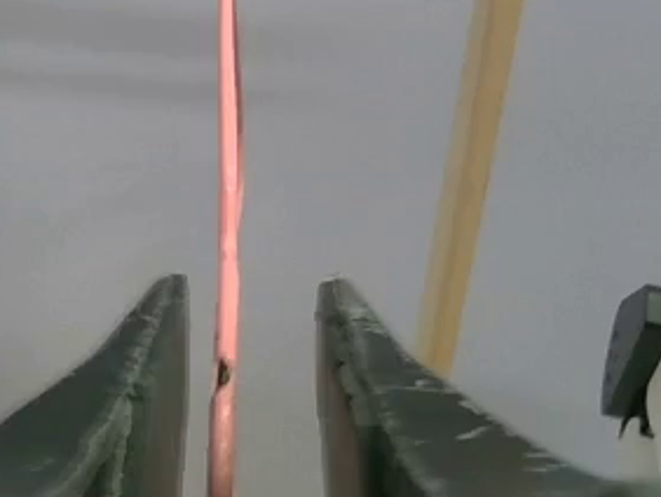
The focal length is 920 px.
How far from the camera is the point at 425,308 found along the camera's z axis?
420mm

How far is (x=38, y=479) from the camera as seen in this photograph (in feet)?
0.230

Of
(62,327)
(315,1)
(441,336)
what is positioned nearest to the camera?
(441,336)

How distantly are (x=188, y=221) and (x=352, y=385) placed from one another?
482mm

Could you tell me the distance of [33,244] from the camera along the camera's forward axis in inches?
21.75

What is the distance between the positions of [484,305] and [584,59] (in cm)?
18.1

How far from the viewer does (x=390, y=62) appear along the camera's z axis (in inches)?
21.91

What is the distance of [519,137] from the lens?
600mm

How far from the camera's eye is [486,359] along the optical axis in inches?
26.55

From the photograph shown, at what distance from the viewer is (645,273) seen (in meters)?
0.668

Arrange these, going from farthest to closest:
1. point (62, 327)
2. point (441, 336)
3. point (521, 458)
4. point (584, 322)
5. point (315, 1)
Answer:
1. point (584, 322)
2. point (62, 327)
3. point (315, 1)
4. point (441, 336)
5. point (521, 458)

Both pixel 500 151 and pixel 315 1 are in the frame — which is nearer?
pixel 315 1

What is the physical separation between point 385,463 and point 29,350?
538 millimetres

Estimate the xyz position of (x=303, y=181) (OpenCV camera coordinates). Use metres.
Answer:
(-0.018, -0.042, 0.579)

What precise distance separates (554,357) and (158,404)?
61.4cm

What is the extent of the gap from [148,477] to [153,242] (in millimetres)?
489

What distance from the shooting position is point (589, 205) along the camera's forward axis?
63.4 centimetres

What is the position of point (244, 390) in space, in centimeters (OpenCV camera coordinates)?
(-6.0, 9.7, 63.5)

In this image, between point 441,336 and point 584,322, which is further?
point 584,322

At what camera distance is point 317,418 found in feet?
2.161

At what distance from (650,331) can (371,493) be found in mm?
366

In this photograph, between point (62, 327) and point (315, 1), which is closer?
point (315, 1)

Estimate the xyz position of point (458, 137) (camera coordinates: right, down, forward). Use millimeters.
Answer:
(52, -46, 379)
